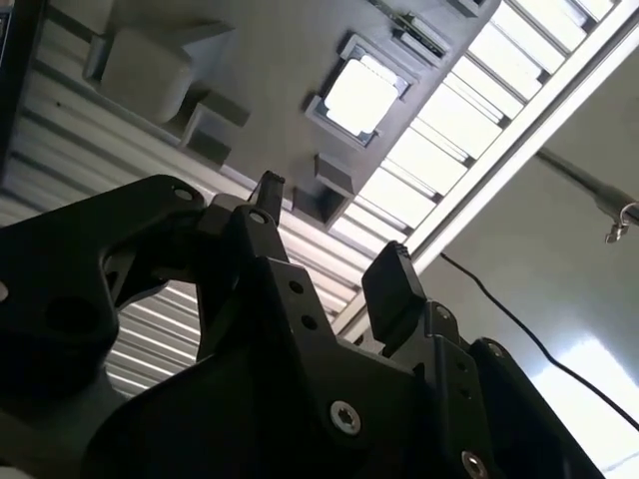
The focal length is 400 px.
I'd like the distance from the camera to the point at (126, 89). Answer in a sentence. In camera coordinates, the point at (126, 89) has a depth of 15.7 cm.
Say how far the cpu at (359, 97) is from the point at (208, 98). Answer in a sentence. From the cpu at (359, 97) to the point at (208, 98) it is 10.7 cm.
How far is the point at (477, 435) from me, looking through this camera? Answer in a sentence. Along the camera's viewing axis, the point at (477, 435) is 7.2 cm out.
Distance of the cpu at (359, 97) from the lens? Answer in a sentence. The range from the camera to the cpu at (359, 97) is 27.9 cm.
If I'm looking through this camera, how far away is the point at (441, 444)? Answer in a sentence. From the viewpoint of this photo, the point at (441, 444) is 6.7 cm away.
